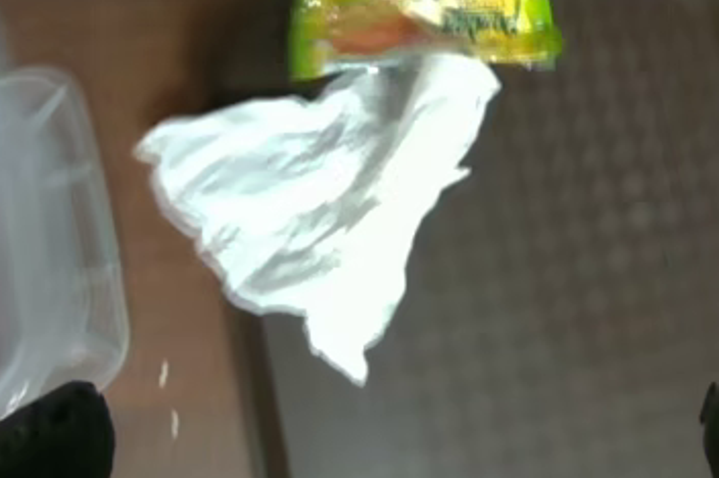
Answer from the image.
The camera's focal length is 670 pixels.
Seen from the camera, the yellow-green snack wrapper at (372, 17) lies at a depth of 32 centimeters.
